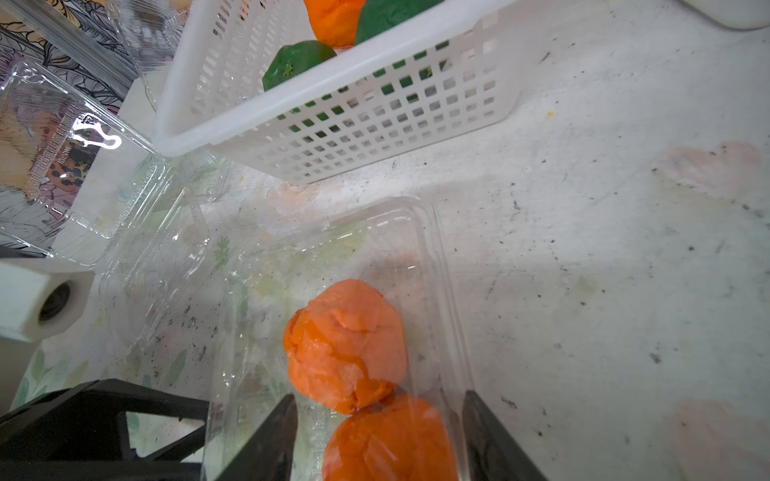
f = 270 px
(1) Distance from the jaw tips to the white basket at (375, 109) along the approach axis, in m? Round it.
Solution: 0.12
(2) Say the move that gets the fingers lined up with the lumpy orange at (389, 445). Give it in m. Round it.
Solution: right by 0.00, down by 0.03
(3) The white basket: lateral and vertical shift needed to align the TCP, in m? Round it.
Solution: left by 0.00, up by 0.09
